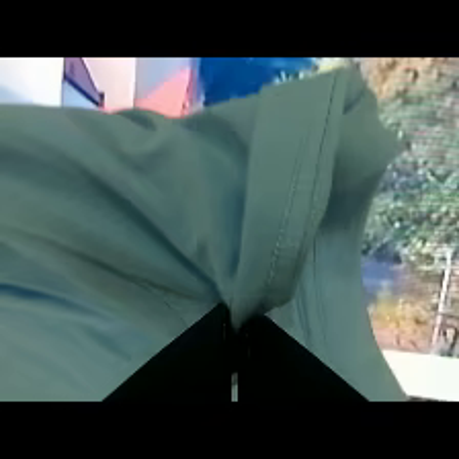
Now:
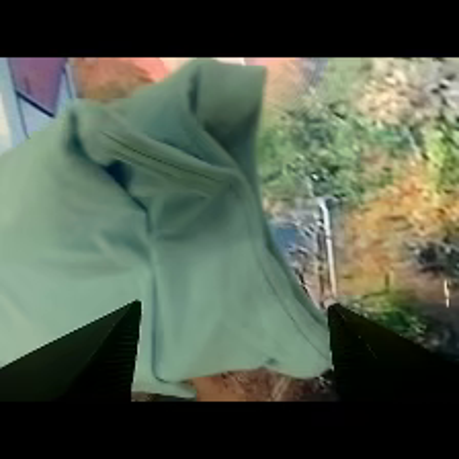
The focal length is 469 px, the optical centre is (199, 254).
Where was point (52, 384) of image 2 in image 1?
on the gripper
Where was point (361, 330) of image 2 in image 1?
on the gripper
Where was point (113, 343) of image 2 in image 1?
on the gripper
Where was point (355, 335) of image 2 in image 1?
on the gripper
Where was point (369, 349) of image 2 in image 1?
on the gripper
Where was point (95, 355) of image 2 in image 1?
on the gripper
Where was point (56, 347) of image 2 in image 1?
on the gripper
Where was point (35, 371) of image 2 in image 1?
on the gripper
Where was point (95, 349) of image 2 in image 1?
on the gripper
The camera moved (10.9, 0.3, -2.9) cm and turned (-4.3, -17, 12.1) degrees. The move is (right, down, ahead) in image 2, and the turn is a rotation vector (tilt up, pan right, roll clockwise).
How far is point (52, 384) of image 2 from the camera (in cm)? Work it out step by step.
Same point in image 1: it moves with the camera, so can't triangulate
Depth by eye ~ 11.5 cm
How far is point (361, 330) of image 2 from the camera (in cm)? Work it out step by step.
Same point in image 1: it moves with the camera, so can't triangulate
Depth by eye ~ 13.9 cm
